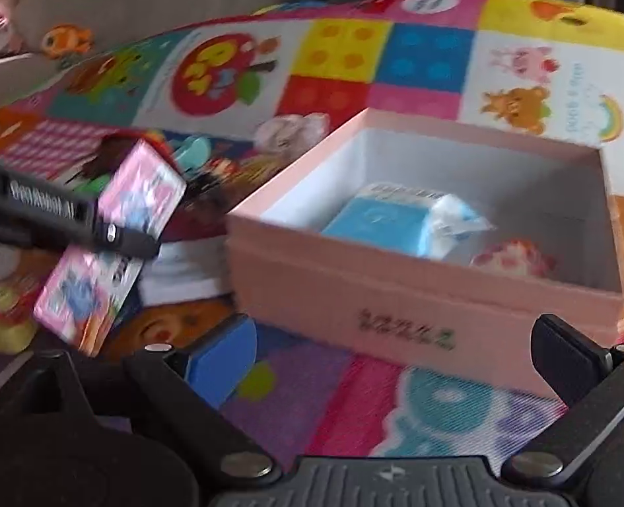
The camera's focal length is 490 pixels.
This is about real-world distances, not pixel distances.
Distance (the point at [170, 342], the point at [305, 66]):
384 mm
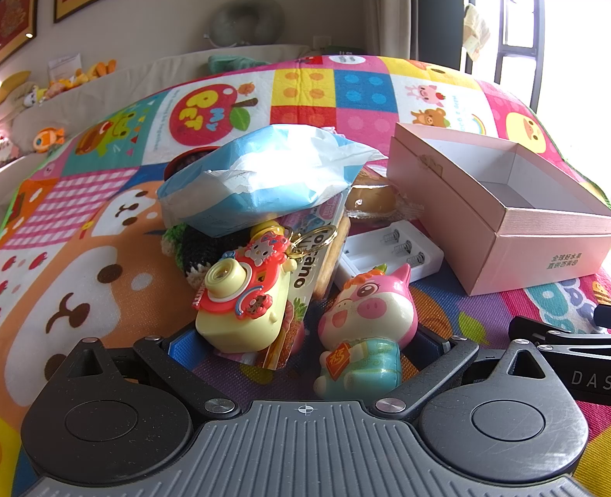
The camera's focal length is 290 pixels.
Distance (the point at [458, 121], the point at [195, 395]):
520 mm
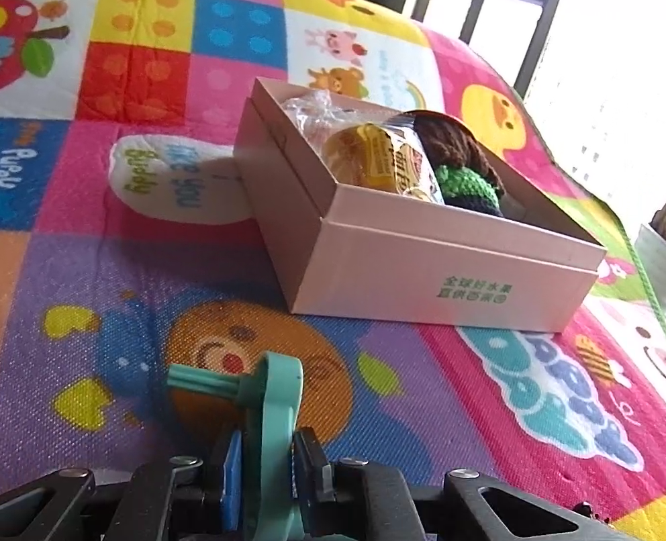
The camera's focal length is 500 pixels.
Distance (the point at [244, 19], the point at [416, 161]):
338 mm
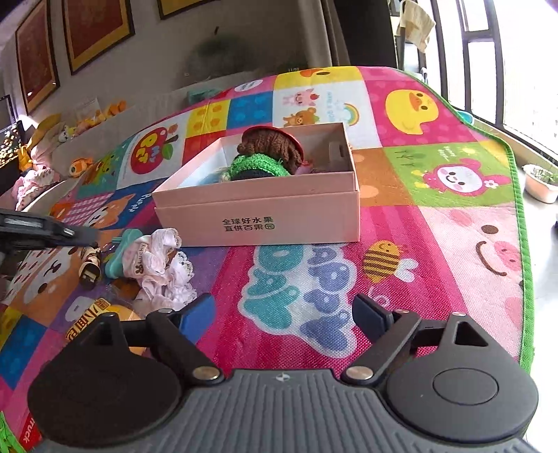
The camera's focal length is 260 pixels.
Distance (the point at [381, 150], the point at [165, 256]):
379 mm
